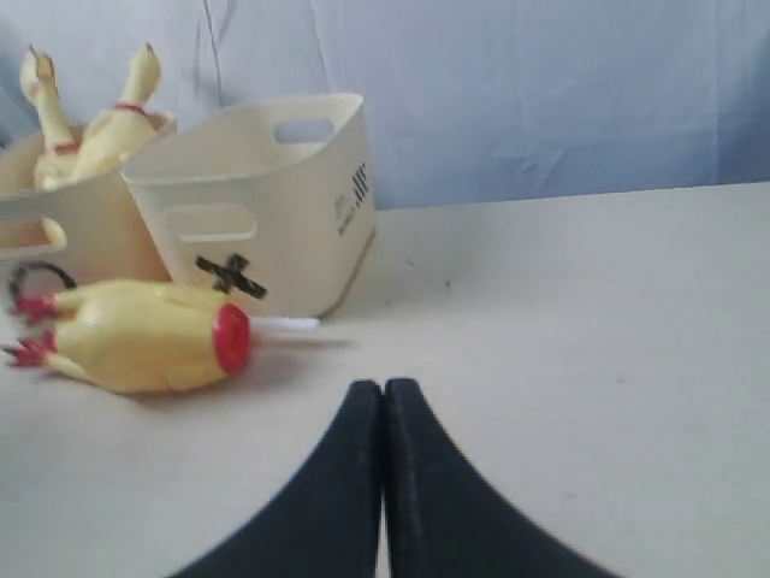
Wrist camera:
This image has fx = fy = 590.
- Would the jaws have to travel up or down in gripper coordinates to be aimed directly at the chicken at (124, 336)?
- For pointing at the chicken at (124, 336), the required vertical shift in the gripper frame is down.
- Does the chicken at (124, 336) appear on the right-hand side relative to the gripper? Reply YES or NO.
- NO
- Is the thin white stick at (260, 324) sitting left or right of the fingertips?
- I'm going with left.
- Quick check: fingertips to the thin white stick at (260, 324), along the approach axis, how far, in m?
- I'd say 0.362 m.
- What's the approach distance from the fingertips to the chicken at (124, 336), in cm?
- 28.6 cm along the approach axis.
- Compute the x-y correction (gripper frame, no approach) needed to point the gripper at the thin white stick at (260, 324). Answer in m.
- It's 0.101 m left and 0.156 m down in the gripper's frame.
